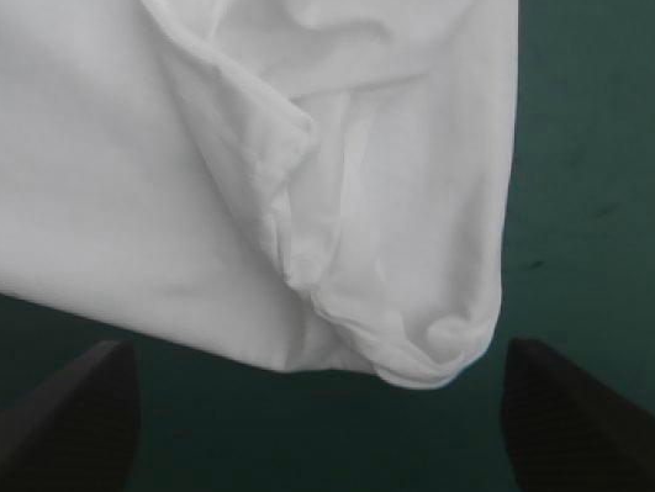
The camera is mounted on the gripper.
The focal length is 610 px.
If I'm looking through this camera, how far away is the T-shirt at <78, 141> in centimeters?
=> 23
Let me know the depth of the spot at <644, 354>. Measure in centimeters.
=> 24
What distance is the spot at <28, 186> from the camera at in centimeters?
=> 23
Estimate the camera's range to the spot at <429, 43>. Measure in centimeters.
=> 22
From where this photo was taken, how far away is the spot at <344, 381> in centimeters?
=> 25
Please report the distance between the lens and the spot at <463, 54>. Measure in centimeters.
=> 22
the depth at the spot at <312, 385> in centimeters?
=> 25
